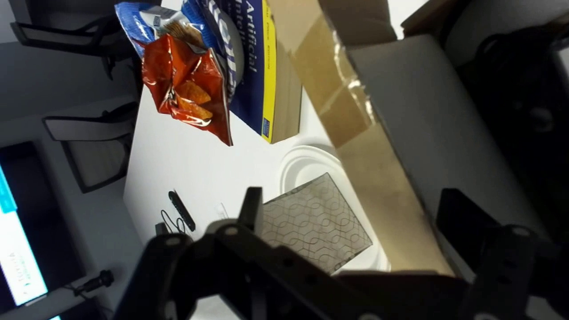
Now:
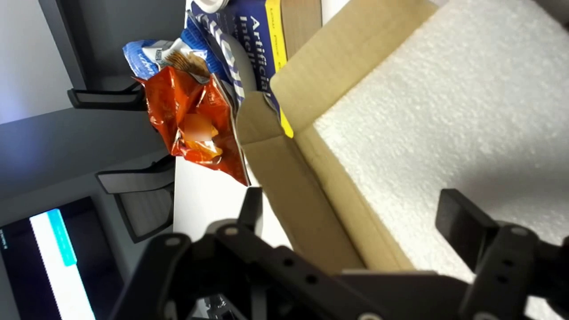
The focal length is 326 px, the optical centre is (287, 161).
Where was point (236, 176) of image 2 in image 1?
[221, 137]
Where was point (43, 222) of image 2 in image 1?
out of view
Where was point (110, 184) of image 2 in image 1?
[58, 131]
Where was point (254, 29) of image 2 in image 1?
[248, 12]
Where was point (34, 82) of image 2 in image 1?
out of view
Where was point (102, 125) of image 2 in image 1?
[48, 65]
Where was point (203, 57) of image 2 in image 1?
[200, 30]
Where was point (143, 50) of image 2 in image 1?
[140, 13]
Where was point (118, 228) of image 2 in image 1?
[64, 177]
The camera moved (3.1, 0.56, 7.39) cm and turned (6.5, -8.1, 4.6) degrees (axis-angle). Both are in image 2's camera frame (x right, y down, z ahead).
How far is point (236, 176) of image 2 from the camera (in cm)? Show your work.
In image 1: (221, 137)
Lens distortion: small
With the camera's turn undone = (221, 137) rotated by (-6.5, 8.1, -4.6) degrees = (268, 178)
Disparity in x = 268 - 236 = 32 px
Pixels from centre = 268 - 287 = -19 px
Depth = (focal length * move right - pixels from centre * move ahead) / disparity = (326 * 3.1 - (-19) * 7.39) / 32 = (1010.6 - (-140.41)) / 32 = 1151.01 / 32 = 36.0 cm
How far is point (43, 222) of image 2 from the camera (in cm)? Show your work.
In image 1: out of view, so can't triangulate
Estimated depth: about 256.1 cm
